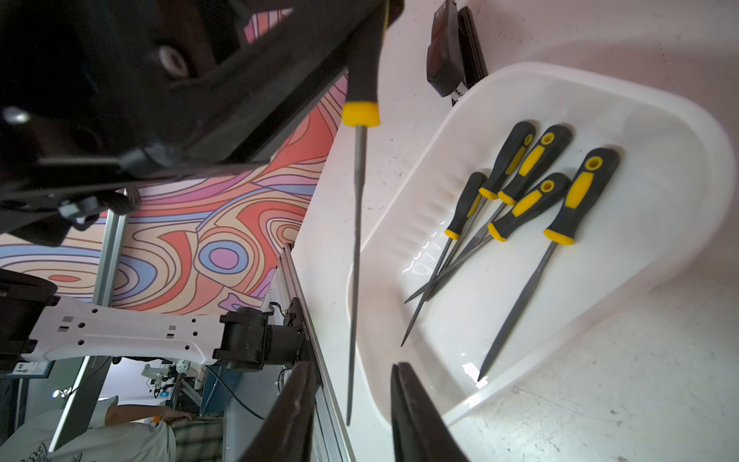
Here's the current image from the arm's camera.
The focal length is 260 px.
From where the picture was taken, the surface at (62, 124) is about 2.4 in away.
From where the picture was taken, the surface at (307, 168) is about 25.9 in away.
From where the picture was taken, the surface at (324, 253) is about 19.9 in away.
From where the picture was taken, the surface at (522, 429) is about 7.0 in away.
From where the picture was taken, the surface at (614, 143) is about 6.3 in away.
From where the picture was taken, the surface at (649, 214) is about 5.9 in away.
